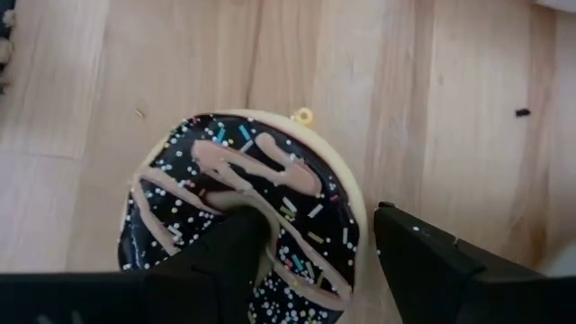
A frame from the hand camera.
L/R of the sprinkled chocolate-brown donut @ 281,200 w.r.t. gripper:
left
